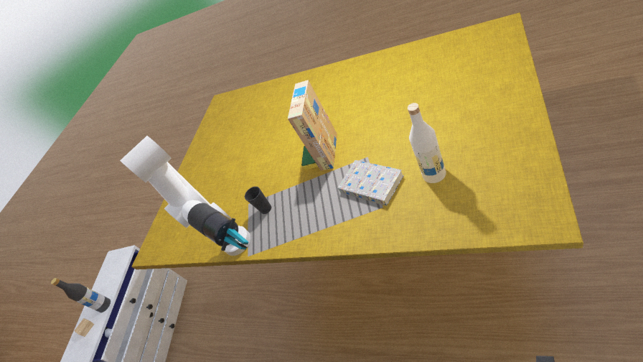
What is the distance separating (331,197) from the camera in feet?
4.590

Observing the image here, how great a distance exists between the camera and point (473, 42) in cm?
160.4

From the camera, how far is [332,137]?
1.539 metres

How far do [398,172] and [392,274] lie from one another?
2.825 ft

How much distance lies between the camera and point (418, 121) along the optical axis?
1092mm

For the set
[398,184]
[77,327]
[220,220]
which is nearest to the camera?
[220,220]

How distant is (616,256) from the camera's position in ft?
5.362

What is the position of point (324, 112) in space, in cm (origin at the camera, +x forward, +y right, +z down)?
(149.8, 1.0, -26.3)

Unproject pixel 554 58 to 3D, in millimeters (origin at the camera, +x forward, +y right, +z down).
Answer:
(2443, 1459, -767)

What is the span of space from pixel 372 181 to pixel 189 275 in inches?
68.54

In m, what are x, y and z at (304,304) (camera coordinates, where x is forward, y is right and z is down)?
(2.092, -0.091, 0.661)

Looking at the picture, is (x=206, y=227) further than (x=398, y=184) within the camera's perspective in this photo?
No

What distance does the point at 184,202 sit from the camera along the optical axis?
108.1 centimetres

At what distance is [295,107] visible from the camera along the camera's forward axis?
52.39 inches

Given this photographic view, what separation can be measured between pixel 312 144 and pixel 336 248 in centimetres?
38.2

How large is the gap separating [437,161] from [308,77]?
983mm

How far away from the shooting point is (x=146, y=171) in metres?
0.980

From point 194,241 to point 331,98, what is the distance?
854 mm

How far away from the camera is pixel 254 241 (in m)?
1.419

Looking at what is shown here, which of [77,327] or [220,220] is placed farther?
[77,327]

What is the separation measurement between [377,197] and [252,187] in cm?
47.2

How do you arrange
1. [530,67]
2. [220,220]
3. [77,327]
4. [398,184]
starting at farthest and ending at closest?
[77,327], [530,67], [398,184], [220,220]

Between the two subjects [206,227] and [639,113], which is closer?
[206,227]
